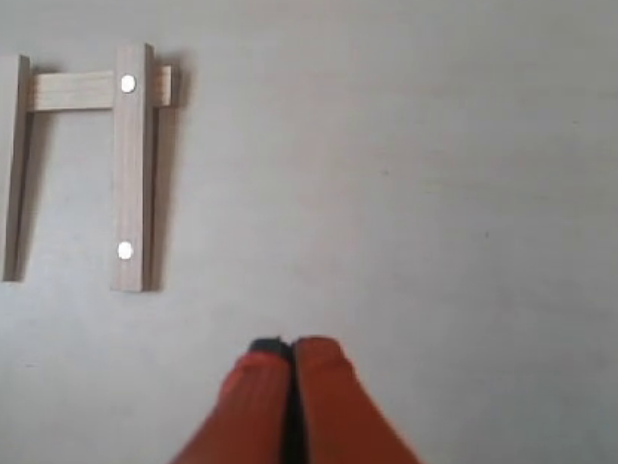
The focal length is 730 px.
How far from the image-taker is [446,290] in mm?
267

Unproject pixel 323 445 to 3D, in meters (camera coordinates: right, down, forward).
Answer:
(0.002, 0.024, 0.086)

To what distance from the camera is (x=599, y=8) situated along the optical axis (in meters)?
0.254

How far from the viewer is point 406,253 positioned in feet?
0.900

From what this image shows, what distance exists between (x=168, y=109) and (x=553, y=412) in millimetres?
199

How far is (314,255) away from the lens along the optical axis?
0.290 metres

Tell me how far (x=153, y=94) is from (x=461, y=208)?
14.5 cm

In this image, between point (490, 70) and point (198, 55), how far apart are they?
0.130 metres

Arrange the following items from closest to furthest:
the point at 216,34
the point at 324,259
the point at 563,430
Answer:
the point at 563,430, the point at 324,259, the point at 216,34

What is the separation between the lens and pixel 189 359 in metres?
0.308

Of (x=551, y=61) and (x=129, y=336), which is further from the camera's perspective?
(x=129, y=336)

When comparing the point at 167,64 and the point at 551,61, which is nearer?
the point at 551,61

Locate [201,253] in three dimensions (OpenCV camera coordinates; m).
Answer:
(-0.046, 0.009, 0.311)

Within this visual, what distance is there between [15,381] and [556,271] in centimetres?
24.6

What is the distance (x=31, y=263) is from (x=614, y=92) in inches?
10.33

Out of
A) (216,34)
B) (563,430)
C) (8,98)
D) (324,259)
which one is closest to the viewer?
(563,430)

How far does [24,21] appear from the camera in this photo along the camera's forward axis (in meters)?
0.367

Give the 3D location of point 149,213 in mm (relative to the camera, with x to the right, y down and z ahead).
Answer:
(-70, -8, 318)

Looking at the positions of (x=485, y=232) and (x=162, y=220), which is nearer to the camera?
(x=485, y=232)

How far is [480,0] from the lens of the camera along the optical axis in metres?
0.272

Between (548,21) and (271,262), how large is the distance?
0.138 meters

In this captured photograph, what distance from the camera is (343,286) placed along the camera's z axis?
0.283m

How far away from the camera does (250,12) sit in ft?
1.027
